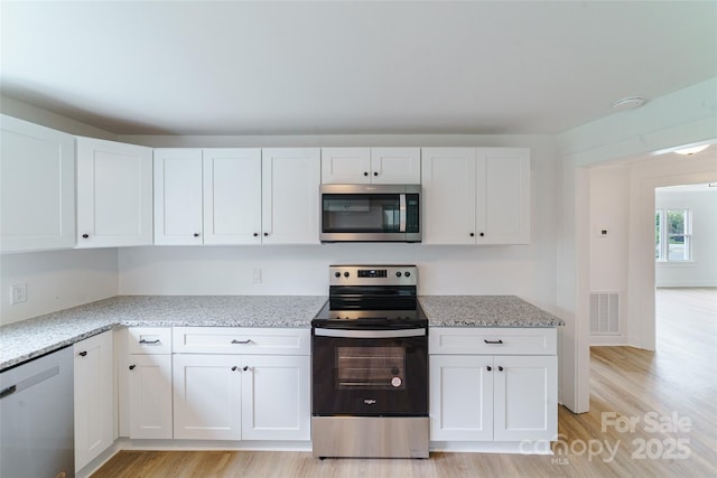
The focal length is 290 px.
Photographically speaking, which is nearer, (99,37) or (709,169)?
(99,37)

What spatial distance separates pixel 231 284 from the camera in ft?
8.45

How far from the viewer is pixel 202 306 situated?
2258mm

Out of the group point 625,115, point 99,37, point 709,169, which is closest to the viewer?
point 99,37

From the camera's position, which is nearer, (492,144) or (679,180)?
(492,144)

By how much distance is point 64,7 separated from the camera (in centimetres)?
106

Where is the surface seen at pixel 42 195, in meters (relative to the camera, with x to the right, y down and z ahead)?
(-1.88, -0.26, 1.73)

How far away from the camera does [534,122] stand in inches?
87.5

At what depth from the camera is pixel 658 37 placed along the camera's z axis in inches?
48.1

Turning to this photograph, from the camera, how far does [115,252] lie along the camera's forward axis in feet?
8.43

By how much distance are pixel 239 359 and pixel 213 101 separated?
1.68 m

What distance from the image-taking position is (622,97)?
1768 millimetres

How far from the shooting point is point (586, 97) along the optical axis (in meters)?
1.79

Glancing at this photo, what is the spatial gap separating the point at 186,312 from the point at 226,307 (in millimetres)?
265

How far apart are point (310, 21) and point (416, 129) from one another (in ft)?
4.58

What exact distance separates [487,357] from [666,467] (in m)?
1.29

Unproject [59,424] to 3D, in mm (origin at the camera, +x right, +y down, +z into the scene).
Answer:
(-1588, 989, 1554)

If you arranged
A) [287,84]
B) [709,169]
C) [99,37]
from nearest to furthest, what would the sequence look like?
[99,37]
[287,84]
[709,169]

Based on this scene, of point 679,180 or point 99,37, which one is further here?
point 679,180

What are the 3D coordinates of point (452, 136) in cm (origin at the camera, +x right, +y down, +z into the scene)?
(80, -88, 250)

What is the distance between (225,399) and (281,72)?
6.64 feet

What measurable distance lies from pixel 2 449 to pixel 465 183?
9.63ft

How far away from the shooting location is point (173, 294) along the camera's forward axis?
102 inches
